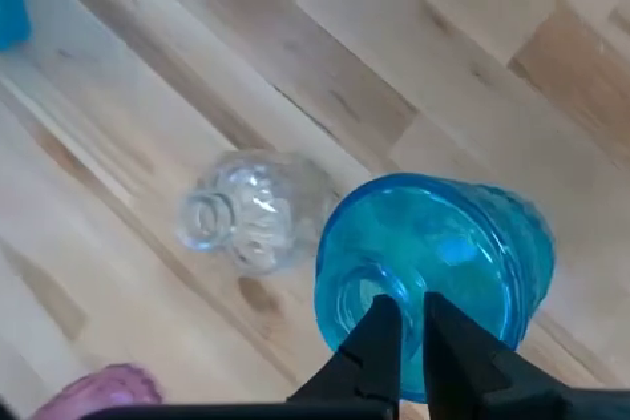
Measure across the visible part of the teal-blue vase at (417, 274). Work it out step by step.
True span ≈ 6.5 cm
Endpoints: (325, 225), (524, 331)
Span in pixels = √((524 - 325)² + (331 - 225)²) = 225 px
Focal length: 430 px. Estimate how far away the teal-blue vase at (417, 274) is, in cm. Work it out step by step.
Distance = focal length · true span / span in pixels = 430 · 6.5 / 225 = 12.4 cm
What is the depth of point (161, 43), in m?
0.273
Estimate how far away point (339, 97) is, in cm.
24.6
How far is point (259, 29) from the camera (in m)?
0.253
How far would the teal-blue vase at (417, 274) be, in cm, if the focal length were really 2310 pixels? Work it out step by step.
Distance = focal length · true span / span in pixels = 2310 · 6.5 / 225 = 66.7 cm
